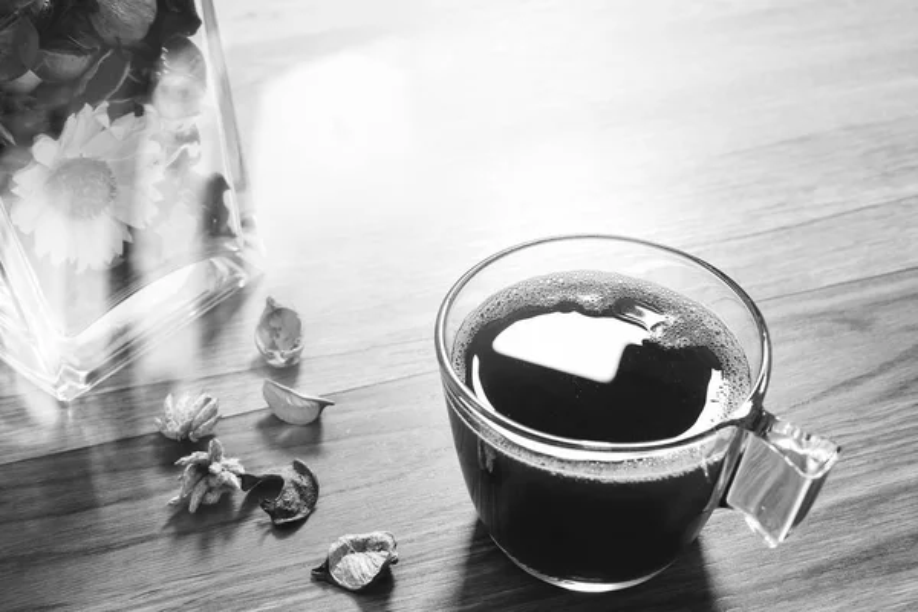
Prompt: How far away does the white daisy flower at 89,188 sit from the point where this was shot?
Options: 535.5 centimetres | 112.3 centimetres | 245.2 centimetres | 51.4 centimetres
Response: 51.4 centimetres

Prompt: What's the distance from my viewpoint to the glass coffee cup at 614,407?
Options: 77.5 centimetres | 43.7 centimetres
Response: 43.7 centimetres

Prompt: How far is it from the glass coffee cup at 614,407 over to the cup handle at 778,476?
Options: 8.7 centimetres | 4.6 centimetres
Response: 4.6 centimetres

Prompt: is the camera less than 20 centimetres away from the glass cup rim at 597,444
Options: Yes | No
Response: No

